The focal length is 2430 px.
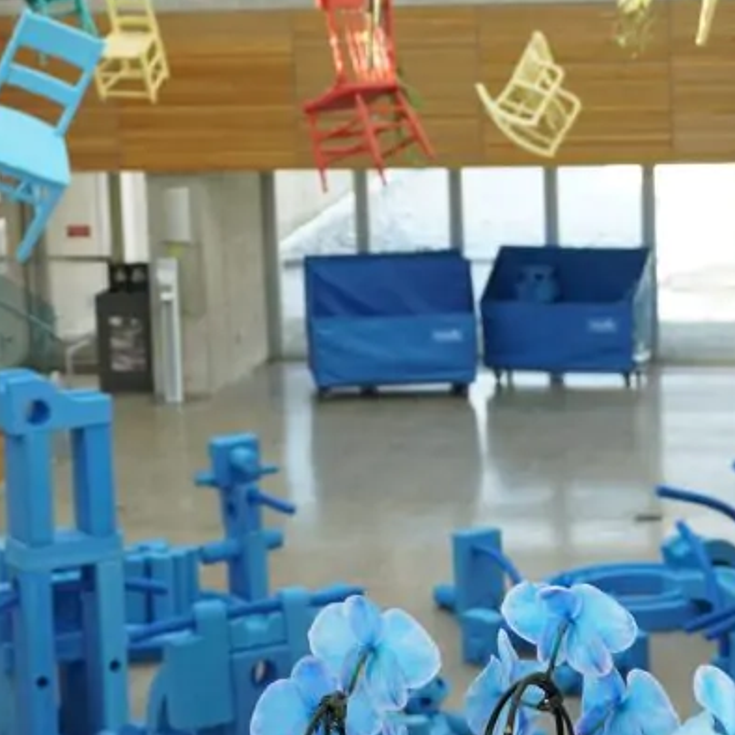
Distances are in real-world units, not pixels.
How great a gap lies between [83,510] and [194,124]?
688 cm

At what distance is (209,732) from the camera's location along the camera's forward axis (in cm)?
766

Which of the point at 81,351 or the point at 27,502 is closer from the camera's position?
the point at 27,502

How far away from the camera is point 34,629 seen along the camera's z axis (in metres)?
7.84

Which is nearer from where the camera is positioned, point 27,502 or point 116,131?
point 27,502

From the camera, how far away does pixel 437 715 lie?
8377 mm

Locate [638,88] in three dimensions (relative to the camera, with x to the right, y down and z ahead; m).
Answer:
(1.55, -1.59, 13.84)

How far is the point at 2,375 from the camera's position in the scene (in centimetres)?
782

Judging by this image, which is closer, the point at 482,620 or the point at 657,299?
the point at 482,620

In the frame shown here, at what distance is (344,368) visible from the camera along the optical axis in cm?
1519

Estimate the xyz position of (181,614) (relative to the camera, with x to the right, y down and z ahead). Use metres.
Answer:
(-0.75, 1.00, 9.87)

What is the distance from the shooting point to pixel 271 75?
47.1 feet

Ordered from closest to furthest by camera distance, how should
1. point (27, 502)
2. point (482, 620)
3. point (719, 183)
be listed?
1. point (27, 502)
2. point (482, 620)
3. point (719, 183)

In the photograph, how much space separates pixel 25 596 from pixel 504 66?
6932 millimetres

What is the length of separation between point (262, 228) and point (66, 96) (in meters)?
7.34

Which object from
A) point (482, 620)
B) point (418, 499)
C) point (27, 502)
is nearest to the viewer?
point (27, 502)

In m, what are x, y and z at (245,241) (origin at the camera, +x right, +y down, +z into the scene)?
(-0.82, -0.84, 16.27)

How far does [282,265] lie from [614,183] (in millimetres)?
2405

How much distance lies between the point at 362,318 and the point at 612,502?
11.3 ft

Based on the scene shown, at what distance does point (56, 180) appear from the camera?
29.3 ft

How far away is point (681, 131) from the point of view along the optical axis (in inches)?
546

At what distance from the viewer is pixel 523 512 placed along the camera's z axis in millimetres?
12142

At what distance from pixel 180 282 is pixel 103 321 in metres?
0.55
